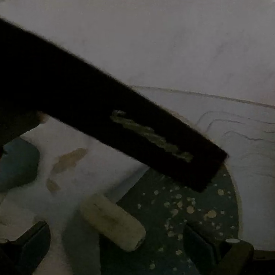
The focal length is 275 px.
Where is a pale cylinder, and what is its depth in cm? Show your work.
Position in the image: (113, 217)
Edge pixels: (102, 235), (122, 208)
Apparent size = √((122 - 102)² + (235 - 208)²) = 34 px
Physical size ≈ 2.3 cm
Distance = focal length · physical size / apparent size = 275 · 2.3 / 34 = 18.6 cm
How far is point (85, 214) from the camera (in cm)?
19.3
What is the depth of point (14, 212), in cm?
20.7
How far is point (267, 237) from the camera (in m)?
0.156
